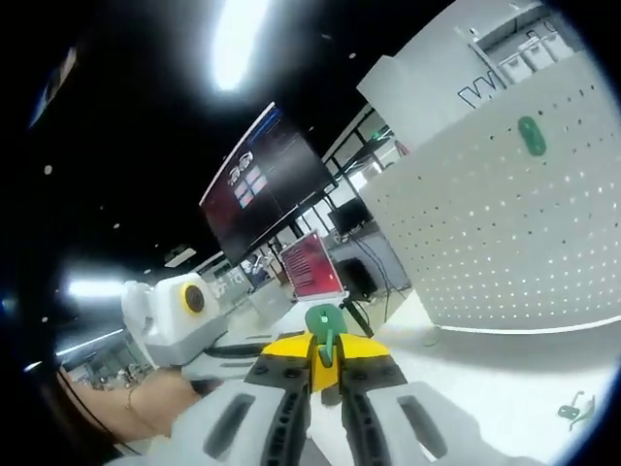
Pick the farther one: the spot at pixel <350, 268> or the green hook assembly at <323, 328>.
The spot at pixel <350, 268>.
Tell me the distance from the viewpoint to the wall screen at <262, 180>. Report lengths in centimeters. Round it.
64 centimeters.
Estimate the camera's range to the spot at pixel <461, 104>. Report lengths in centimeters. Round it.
166 centimeters.
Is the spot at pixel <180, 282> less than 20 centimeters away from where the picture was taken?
Yes.
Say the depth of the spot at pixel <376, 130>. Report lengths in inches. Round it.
136 inches.
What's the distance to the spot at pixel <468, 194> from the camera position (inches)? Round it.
9 inches.
